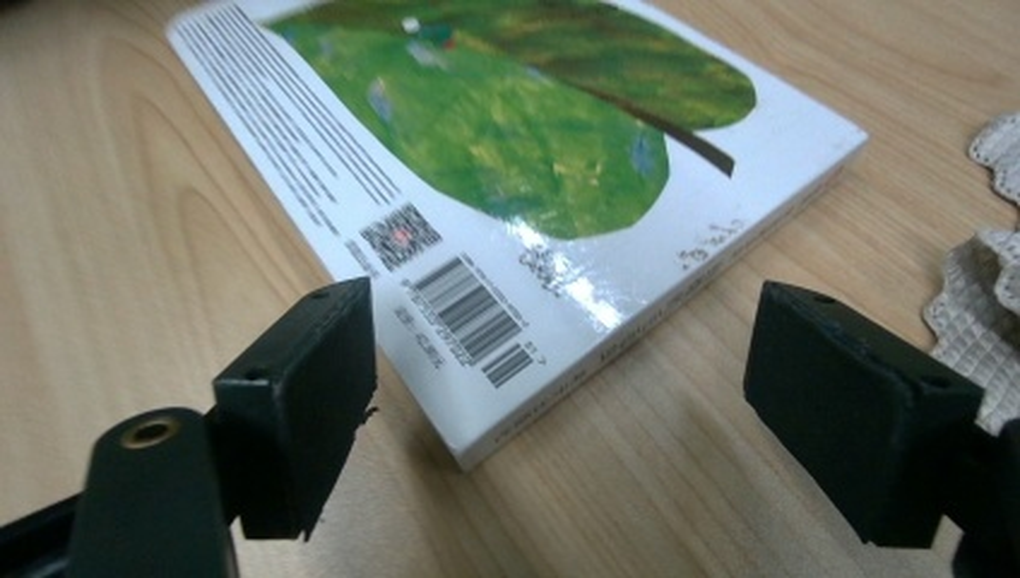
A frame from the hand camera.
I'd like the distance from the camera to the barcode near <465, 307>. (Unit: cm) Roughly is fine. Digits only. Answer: 11
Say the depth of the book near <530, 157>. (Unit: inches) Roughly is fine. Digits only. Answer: 5
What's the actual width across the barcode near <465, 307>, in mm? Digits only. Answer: 12
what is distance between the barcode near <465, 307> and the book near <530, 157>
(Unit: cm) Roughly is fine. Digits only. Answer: 4
